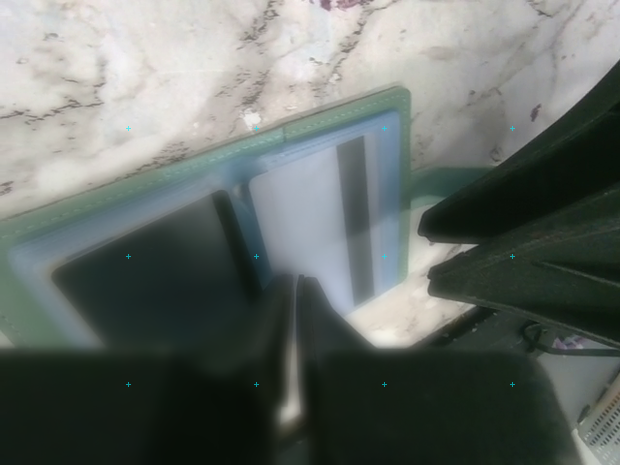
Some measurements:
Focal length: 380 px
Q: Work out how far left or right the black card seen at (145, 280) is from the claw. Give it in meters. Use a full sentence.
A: In the left-right direction, the black card seen at (145, 280) is displaced from the claw by 0.047m to the left.
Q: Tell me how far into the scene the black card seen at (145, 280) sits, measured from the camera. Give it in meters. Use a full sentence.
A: The camera's distance to the black card seen at (145, 280) comes out to 0.122m.
